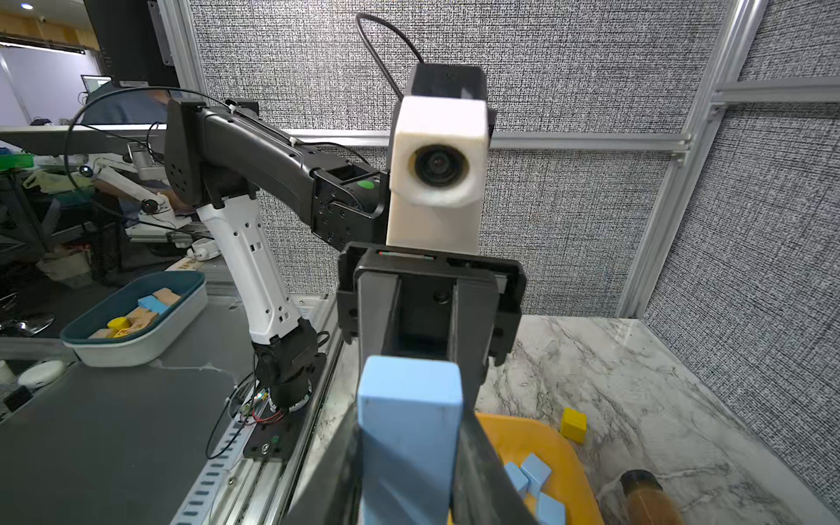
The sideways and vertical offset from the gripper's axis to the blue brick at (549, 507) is 17.3 cm to the right and 33.7 cm down.
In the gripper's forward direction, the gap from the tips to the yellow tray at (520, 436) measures 21.2 cm.
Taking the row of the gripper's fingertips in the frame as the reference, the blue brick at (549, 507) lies below it.
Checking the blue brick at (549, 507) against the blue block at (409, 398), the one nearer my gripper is the blue block.
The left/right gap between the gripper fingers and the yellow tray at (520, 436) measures 16.1 cm to the right.
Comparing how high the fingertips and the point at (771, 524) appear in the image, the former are higher.
